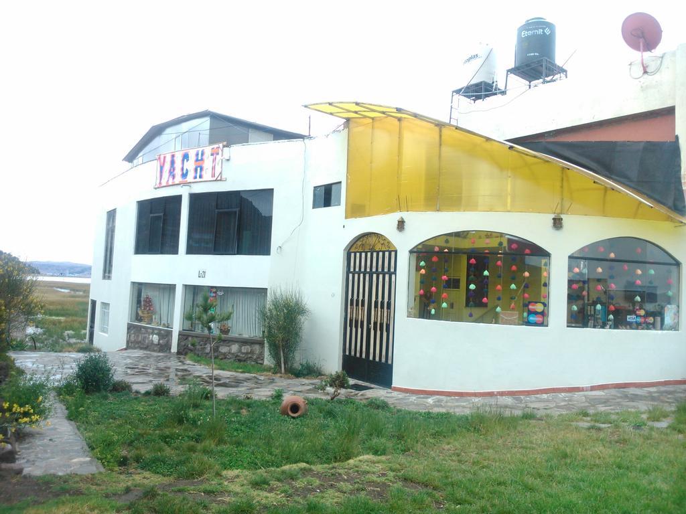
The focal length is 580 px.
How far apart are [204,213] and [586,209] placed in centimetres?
1103

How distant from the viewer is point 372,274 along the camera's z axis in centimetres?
1355

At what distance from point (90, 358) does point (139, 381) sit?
6.74 ft

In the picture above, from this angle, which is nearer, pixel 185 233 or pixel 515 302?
pixel 515 302

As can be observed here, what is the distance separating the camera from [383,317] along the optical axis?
13.1 metres

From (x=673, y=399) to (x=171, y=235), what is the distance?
1474 centimetres

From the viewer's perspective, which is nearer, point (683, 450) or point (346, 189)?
point (683, 450)

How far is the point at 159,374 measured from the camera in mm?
13906

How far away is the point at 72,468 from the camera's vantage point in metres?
6.13

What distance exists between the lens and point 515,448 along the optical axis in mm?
7289

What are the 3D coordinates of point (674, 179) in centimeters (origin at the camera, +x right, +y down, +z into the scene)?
(684, -159, 1195)

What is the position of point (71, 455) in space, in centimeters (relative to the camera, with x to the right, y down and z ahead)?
(-311, 227, 664)

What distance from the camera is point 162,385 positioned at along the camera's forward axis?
10.9 metres

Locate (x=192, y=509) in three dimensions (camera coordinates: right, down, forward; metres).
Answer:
(-1.29, 2.17, 4.98)

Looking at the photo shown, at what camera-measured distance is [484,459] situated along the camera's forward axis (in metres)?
6.83

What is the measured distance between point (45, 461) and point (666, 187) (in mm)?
11954

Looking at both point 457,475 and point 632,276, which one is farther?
point 632,276

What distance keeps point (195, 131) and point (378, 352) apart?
10521mm

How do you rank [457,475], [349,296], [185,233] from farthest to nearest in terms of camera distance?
[185,233] → [349,296] → [457,475]

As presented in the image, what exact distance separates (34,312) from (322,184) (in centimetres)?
735

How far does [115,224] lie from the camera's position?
22734 mm

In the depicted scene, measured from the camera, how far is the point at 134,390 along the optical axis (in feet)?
36.7

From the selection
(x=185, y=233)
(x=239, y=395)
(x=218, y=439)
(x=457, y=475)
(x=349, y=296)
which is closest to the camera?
(x=457, y=475)
